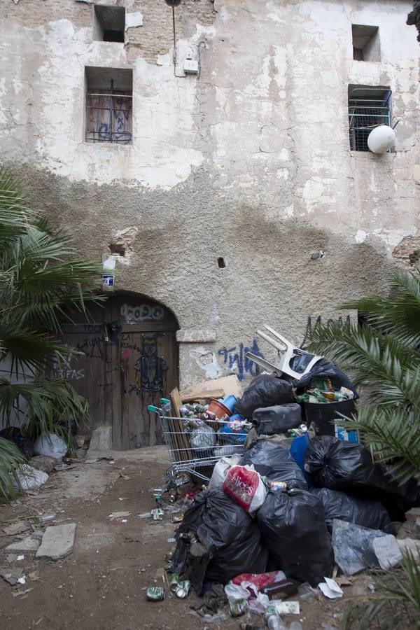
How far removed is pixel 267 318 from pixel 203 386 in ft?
4.60

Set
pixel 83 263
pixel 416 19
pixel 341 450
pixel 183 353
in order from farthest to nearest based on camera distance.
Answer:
pixel 183 353, pixel 83 263, pixel 341 450, pixel 416 19

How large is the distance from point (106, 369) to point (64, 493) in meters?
2.15

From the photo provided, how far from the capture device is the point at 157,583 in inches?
107

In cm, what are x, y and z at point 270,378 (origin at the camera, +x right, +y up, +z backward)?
(59, -61, -436)

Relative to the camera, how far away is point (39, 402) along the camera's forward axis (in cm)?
447

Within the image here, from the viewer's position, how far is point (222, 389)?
5.25m

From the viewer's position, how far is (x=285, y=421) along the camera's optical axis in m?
3.77

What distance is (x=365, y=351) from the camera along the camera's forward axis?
11.8 feet

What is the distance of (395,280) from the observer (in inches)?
188

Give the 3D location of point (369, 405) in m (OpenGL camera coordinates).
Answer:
(1.36, -0.77, -3.84)

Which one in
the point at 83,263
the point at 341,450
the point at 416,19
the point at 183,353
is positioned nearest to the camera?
the point at 416,19

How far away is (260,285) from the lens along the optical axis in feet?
20.0

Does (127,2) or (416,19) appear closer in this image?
(416,19)

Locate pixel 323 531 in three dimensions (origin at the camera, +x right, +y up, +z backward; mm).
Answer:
(684, -1310, -2725)

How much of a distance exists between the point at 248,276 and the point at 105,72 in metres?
3.52

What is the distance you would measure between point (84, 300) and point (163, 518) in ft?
11.0

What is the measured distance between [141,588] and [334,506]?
1.37 metres

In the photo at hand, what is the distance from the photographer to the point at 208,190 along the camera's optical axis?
6.16 meters

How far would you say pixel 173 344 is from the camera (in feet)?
20.9

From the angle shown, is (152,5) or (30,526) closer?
(30,526)

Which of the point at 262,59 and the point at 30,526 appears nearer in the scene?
the point at 30,526

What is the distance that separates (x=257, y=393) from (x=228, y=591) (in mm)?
1853
